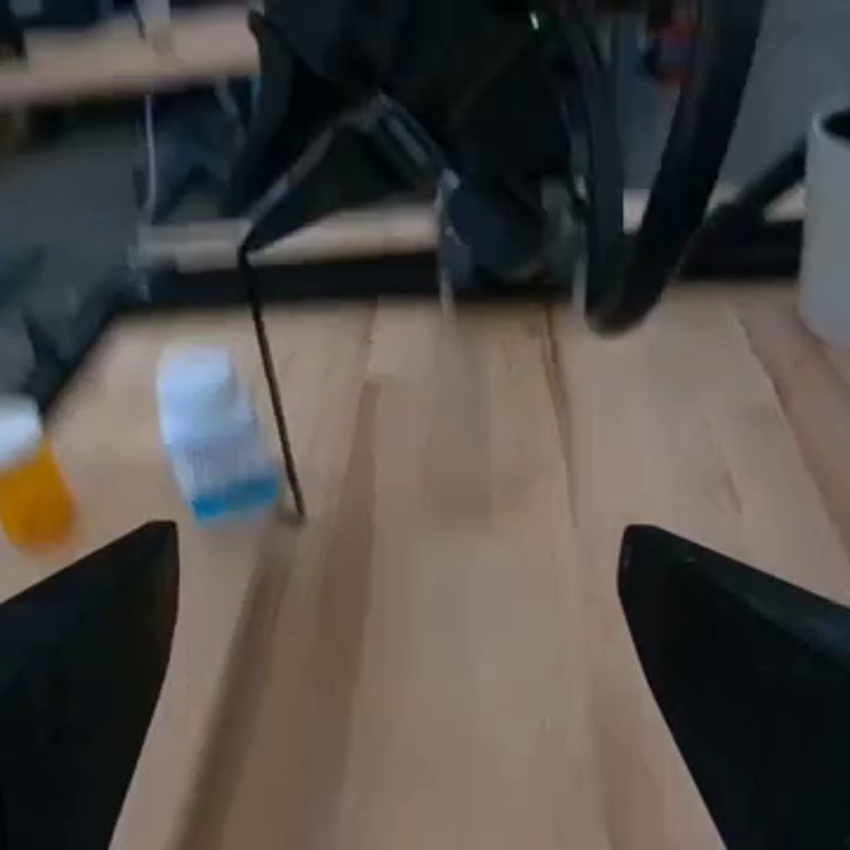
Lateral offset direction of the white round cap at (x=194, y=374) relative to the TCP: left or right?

left

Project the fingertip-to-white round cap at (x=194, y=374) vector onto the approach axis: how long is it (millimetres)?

264

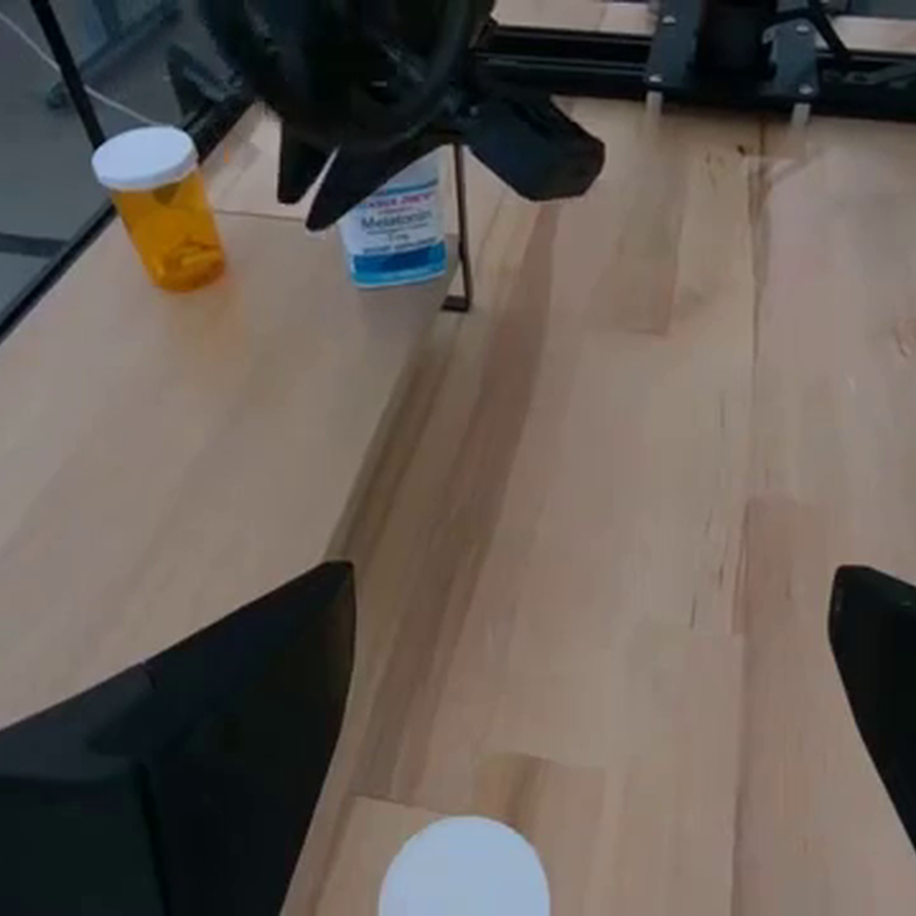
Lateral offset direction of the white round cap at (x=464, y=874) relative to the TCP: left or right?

left

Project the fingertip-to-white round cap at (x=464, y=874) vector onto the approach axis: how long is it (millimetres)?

73

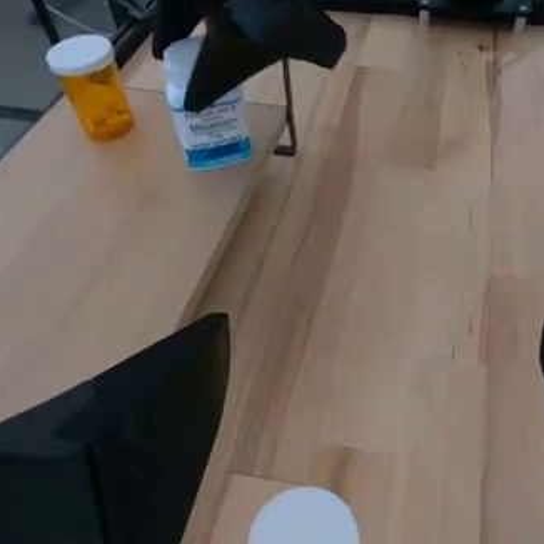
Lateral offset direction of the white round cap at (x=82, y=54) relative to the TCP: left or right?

left

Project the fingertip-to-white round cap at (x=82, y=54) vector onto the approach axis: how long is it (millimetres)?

300

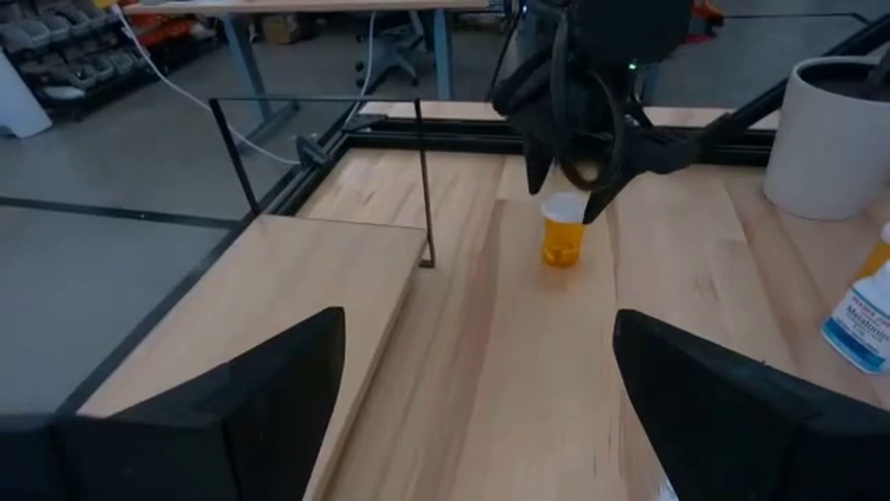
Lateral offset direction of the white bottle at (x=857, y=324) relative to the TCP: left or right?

right

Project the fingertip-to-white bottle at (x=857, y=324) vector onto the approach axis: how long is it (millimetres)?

211

